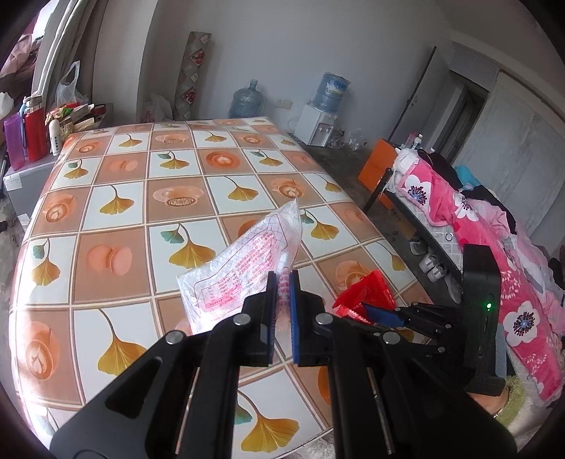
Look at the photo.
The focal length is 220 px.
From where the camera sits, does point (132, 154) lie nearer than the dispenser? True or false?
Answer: true
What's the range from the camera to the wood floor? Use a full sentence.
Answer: I'd need a view that shows the wood floor, and this one doesn't.
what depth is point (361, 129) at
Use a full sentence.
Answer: From the lens, point (361, 129) is about 94.6 inches away.
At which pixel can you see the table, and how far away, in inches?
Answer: (117, 254), 7.4 inches
